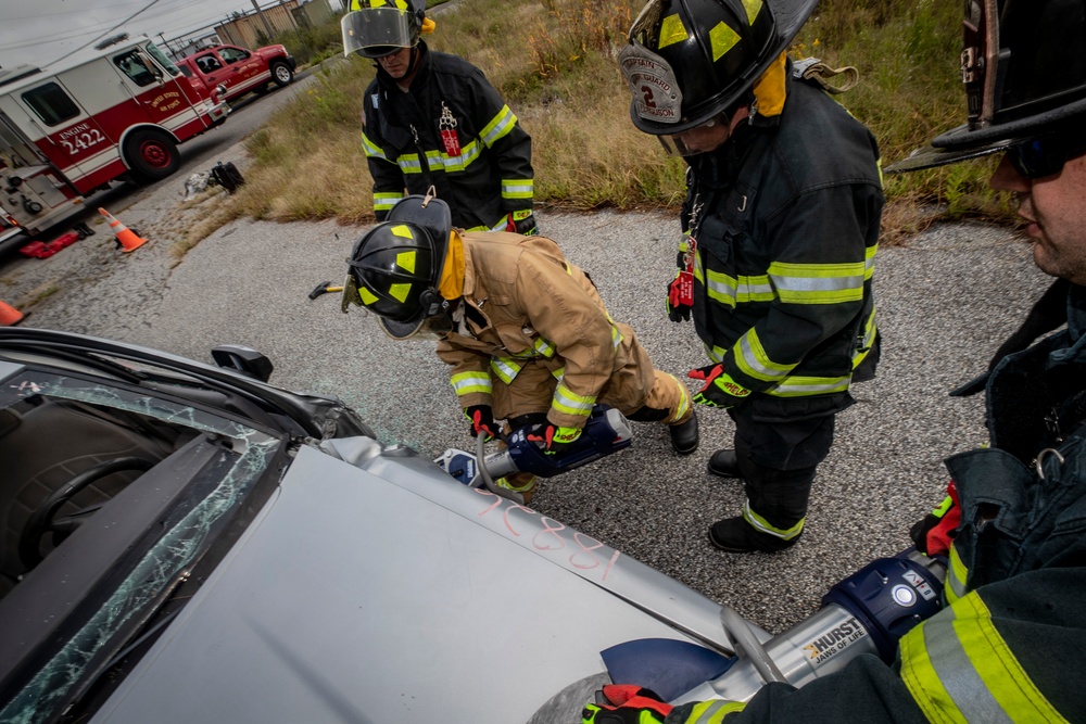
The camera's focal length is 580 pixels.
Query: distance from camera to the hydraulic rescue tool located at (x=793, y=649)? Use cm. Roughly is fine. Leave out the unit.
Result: 115
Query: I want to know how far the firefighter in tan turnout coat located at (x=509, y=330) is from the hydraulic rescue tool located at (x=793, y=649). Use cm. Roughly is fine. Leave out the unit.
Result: 108
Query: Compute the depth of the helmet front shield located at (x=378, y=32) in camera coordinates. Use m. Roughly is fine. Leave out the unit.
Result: 2.11
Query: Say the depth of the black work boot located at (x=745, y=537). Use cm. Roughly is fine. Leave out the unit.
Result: 179
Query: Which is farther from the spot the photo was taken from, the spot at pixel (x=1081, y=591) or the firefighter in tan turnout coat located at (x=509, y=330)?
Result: firefighter in tan turnout coat located at (x=509, y=330)
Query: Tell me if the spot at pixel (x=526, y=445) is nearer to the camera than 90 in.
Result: yes
